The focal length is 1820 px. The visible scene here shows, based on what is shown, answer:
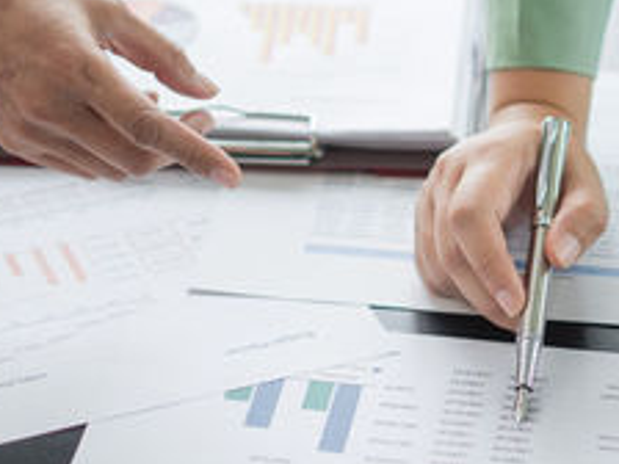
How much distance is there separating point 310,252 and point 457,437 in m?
0.19

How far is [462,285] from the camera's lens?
103 centimetres

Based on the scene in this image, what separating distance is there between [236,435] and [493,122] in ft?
0.95

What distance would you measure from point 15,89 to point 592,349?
1.19ft

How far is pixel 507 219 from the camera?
1.10m

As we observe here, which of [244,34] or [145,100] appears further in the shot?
[244,34]

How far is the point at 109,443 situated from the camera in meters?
0.99

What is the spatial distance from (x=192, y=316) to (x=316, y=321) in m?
0.07

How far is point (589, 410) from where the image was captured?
0.98 metres

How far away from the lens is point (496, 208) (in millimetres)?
1048

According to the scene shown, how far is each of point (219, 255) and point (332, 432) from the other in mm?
174

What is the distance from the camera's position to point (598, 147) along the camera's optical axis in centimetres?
118

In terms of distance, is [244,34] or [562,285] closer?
[562,285]

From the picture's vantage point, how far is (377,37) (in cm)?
126

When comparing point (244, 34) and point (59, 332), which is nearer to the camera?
point (59, 332)

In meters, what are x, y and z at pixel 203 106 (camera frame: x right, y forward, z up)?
(-0.07, 1.21, 0.08)

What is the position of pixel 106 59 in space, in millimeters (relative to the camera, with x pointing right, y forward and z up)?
(-114, 1055, 98)

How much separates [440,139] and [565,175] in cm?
10

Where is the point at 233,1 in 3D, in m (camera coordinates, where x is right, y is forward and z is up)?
(-0.05, 1.31, 0.16)

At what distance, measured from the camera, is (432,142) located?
3.84 feet

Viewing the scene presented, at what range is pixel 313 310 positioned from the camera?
1067mm
